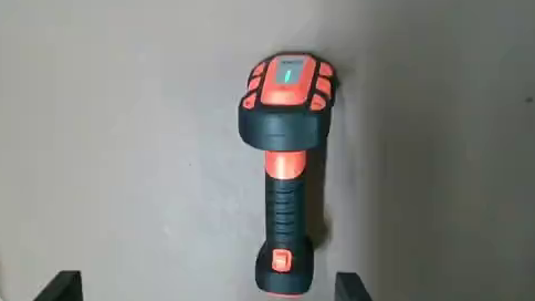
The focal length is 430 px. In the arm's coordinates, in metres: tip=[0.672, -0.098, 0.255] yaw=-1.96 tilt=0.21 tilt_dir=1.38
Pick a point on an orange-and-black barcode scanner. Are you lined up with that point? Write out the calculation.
Orange-and-black barcode scanner: pixel (285, 166)
Going straight down, the gripper lands at: (275, 165)
Error right in the picture ≈ 0.008 m
Error up in the picture ≈ -0.001 m
Picture right, in the arm's axes = (cos(yaw), sin(yaw)) = (cos(-1.96), sin(-1.96)) = (-0.379, -0.925)
Picture up, in the arm's axes = (-sin(yaw), cos(yaw)) = (0.925, -0.379)
Move = error right × picture right + error up × picture up = 0.008 × (-0.379, -0.925) + (-0.001) × (0.925, -0.379) = (-0.004, -0.007) m
Goal = tip + move = (0.672, -0.098) + (-0.004, -0.007) = (0.668, -0.105) m
Distance to move = √((-0.004)² + (-0.007)²) = 0.008 m
Lined up (within 0.02 m)? 0.008 < 0.02, so yes
